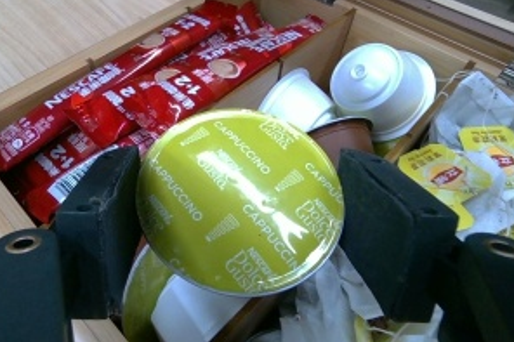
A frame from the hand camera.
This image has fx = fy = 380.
Q1. Judging by the image, how wide do you think the green-lidded cappuccino capsule is?
A1. Around 4.6cm.

Q2. how far away is the green-lidded cappuccino capsule from the camera in this shot
A2. Around 7.9cm.

